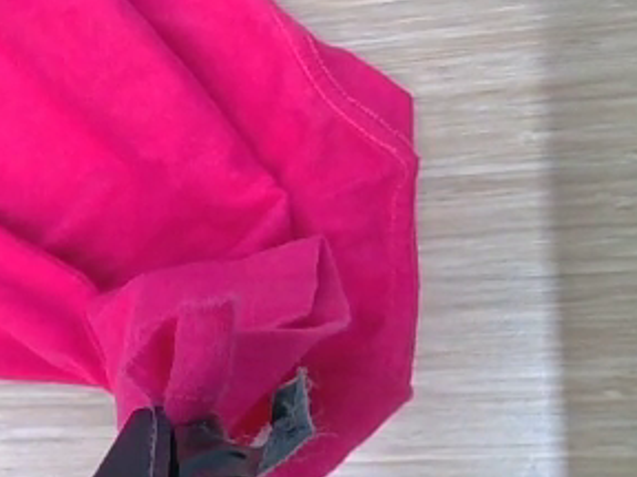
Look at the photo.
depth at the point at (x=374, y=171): 0.32 meters.
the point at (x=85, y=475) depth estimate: 0.34 meters.
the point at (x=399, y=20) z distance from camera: 0.36 meters.
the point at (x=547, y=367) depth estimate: 0.34 meters.
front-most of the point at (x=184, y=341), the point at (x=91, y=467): The point at (x=184, y=341).
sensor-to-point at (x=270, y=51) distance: 0.32 meters.
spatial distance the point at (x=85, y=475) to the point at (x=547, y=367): 0.19 meters.
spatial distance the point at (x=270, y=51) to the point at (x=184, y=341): 0.21 meters.
